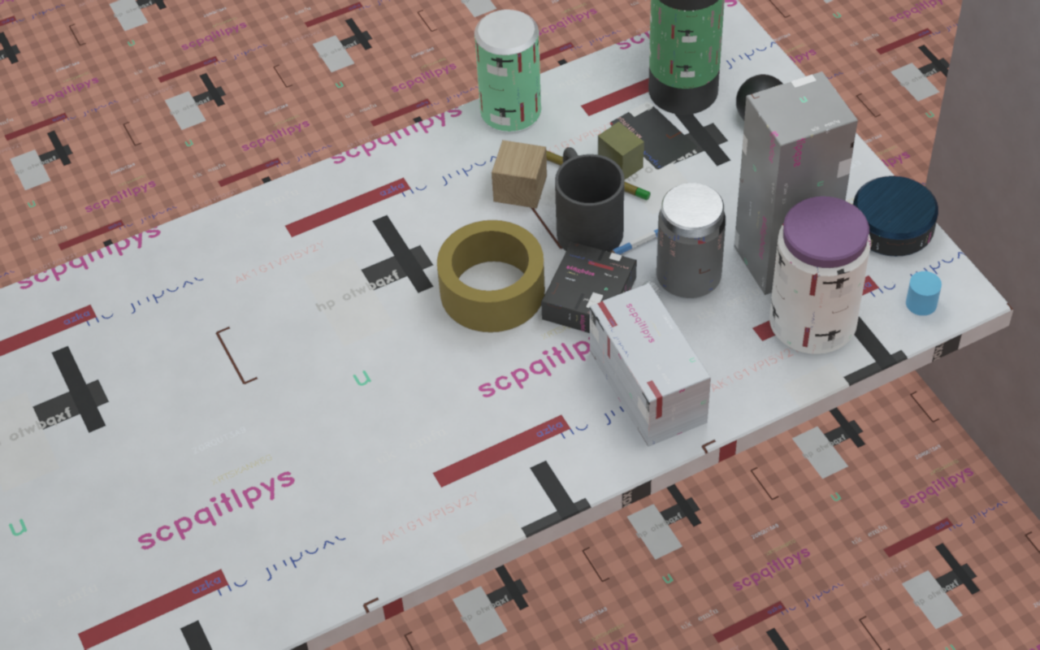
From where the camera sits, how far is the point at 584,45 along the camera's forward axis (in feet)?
11.026

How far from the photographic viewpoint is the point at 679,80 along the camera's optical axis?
1976 millimetres

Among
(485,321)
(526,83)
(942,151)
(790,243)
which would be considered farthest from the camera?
(942,151)

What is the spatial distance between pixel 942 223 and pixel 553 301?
39.04 inches

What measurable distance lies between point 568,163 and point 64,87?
1725 millimetres

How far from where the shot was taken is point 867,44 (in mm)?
3338

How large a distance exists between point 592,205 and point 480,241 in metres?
0.122

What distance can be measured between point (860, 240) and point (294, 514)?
57.5 centimetres

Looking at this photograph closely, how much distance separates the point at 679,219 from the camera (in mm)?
1782

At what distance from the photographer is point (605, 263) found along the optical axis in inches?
72.98

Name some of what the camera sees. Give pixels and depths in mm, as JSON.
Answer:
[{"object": "block", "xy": [519, 174], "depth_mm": 1908}, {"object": "mug", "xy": [589, 188], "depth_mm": 1910}]

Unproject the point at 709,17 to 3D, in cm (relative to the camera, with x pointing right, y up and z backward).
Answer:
(19.3, 31.3, -191.2)

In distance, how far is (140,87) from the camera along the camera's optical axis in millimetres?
3336

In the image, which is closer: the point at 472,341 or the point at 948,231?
the point at 472,341

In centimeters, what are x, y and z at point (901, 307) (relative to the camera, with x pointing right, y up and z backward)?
(37.5, 1.7, -184.5)

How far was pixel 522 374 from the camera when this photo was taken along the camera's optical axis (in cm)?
181.1

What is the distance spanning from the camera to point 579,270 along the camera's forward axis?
185.0 centimetres

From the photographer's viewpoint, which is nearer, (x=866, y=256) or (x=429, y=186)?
(x=866, y=256)
